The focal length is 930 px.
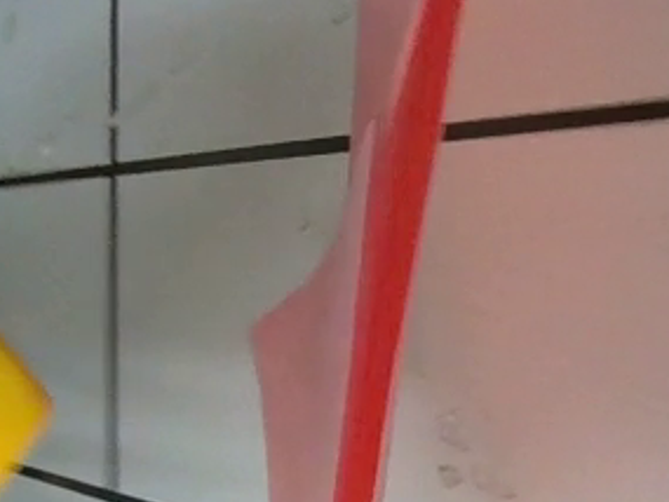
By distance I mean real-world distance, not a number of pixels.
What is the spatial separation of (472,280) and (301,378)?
55 millimetres

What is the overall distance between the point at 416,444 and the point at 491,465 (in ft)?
0.07

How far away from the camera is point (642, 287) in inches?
6.68

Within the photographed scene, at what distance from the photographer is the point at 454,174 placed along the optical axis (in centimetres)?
19.9

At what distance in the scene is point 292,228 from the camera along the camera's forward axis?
23.2cm

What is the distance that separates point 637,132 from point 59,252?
198mm

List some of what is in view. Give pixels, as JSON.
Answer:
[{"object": "paper", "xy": [402, 207]}]

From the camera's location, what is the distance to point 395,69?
211 mm

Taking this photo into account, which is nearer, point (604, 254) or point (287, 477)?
point (604, 254)

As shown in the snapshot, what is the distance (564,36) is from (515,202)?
0.03 m

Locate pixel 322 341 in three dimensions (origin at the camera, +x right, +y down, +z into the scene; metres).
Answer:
(-0.003, 0.022, 0.221)

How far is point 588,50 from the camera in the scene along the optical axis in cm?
17.9

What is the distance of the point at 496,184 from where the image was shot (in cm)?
19.2

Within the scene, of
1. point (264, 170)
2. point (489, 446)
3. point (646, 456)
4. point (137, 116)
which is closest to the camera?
point (646, 456)

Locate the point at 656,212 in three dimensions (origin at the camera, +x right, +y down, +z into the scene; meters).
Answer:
(0.058, -0.007, 0.168)

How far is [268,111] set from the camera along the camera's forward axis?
9.41 inches

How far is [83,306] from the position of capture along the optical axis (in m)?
0.29

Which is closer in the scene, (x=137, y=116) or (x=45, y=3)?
(x=137, y=116)
